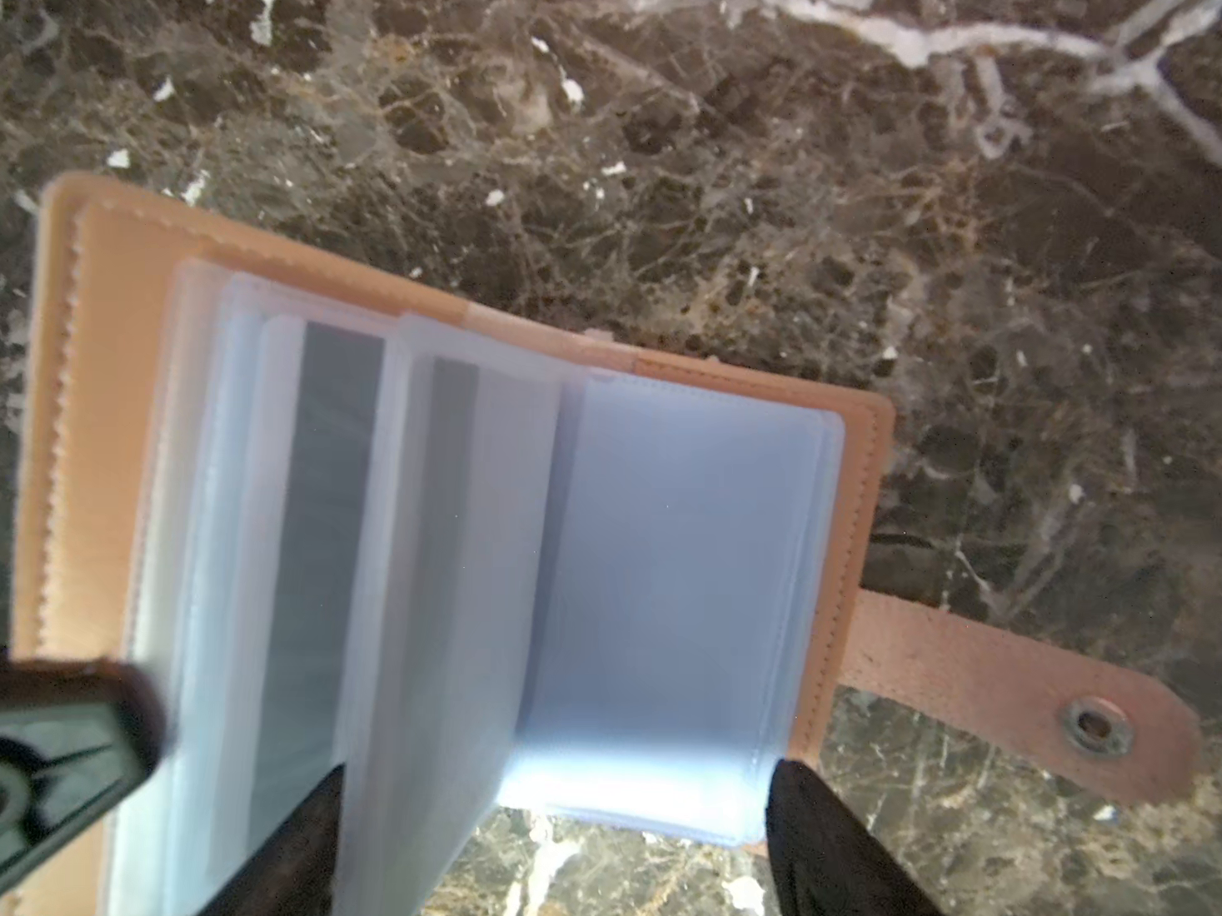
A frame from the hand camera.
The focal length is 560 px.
Input: Would the NumPy slice img[:, img.shape[1] // 2:] include the part of the card holder seen at 119,344?
Output: no
Input: Is the card holder seen at 119,344 closest to the left or right edge of the photo?
Output: left
